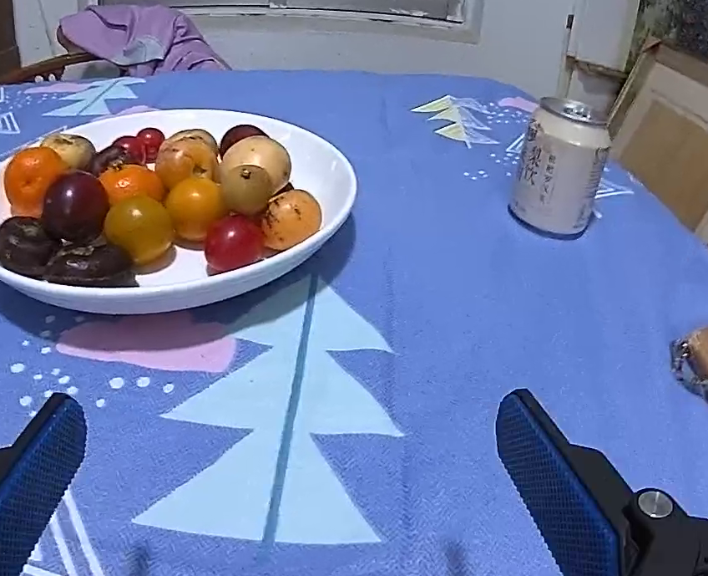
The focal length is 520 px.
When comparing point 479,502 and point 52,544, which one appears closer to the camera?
point 52,544

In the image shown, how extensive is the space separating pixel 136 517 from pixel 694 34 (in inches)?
67.58

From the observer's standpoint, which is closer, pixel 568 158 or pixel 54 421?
pixel 54 421

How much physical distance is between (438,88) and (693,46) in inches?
46.55

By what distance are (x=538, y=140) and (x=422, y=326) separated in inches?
6.51

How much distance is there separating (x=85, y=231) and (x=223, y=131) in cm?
18.0

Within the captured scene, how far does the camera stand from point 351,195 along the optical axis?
0.985 ft

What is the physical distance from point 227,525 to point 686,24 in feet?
5.69

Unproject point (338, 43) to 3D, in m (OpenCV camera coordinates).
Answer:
(-0.031, -0.683, 1.329)

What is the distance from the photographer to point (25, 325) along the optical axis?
231 mm

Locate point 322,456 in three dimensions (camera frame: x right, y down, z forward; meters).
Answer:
(-0.011, 0.068, 0.199)

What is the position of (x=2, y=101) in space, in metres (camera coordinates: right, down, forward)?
(-0.448, -0.236, 0.517)

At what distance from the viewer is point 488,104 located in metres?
0.58

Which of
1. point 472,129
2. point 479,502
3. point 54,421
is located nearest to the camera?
point 54,421

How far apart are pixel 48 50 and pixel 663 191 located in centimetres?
177.2

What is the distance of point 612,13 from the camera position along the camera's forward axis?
4.094 feet

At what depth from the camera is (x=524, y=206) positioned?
362 mm

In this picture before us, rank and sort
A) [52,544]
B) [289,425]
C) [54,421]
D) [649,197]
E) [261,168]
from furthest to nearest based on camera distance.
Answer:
[649,197], [261,168], [289,425], [52,544], [54,421]

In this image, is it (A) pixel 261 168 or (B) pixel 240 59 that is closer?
(A) pixel 261 168

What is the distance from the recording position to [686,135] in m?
1.07

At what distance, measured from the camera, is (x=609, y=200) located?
411mm

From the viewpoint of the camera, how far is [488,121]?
540 mm

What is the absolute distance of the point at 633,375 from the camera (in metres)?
0.25
